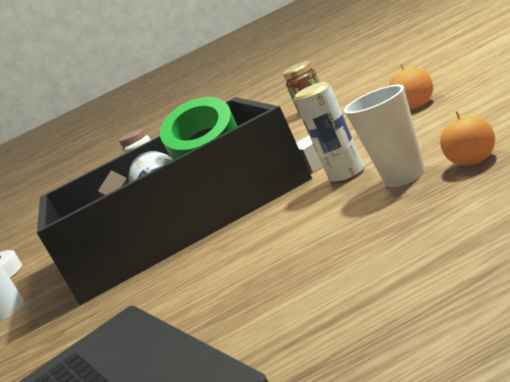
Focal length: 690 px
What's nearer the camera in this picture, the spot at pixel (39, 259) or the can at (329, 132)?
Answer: can at (329, 132)
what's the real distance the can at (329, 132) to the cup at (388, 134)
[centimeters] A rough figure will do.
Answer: 12
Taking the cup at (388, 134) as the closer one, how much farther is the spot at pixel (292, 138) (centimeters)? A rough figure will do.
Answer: 18
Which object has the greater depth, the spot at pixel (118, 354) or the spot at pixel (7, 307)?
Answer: spot at pixel (7, 307)
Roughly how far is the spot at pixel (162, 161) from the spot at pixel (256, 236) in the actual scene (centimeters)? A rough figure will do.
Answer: 23
